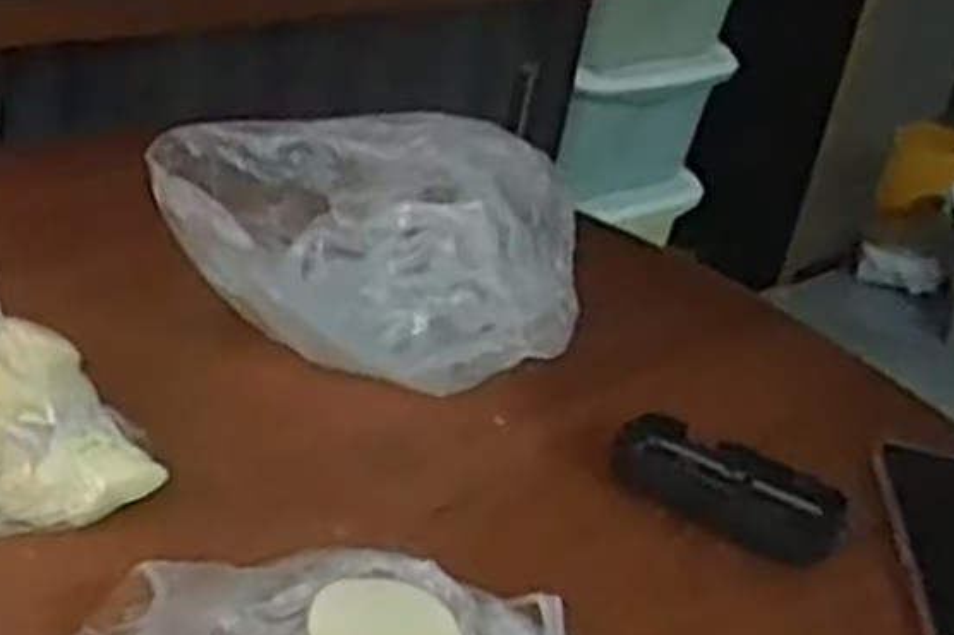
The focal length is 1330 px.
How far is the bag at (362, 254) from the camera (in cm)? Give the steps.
Opposite edges: (169, 230), (575, 211)
True span ≈ 21.8 cm
Apparent span = sqrt((575 - 169)^2 + (230 - 211)^2) = 406 px
Distance = focal length * true span / apparent span = 1330 * 21.8 / 406 = 71.4 cm
